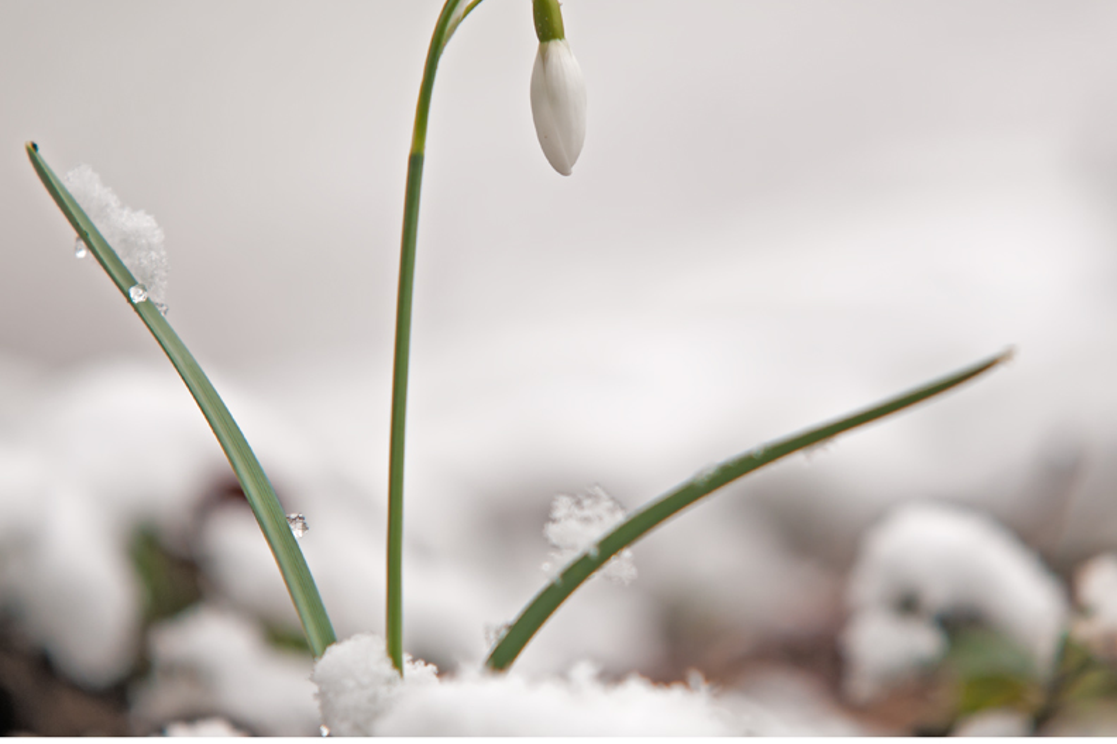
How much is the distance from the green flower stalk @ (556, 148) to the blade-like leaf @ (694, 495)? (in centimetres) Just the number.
4.9
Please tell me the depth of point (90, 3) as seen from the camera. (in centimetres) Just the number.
20.3
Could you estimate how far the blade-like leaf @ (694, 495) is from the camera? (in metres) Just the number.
0.144
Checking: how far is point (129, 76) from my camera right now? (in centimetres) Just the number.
20.4
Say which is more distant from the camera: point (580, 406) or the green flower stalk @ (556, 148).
point (580, 406)
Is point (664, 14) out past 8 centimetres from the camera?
yes
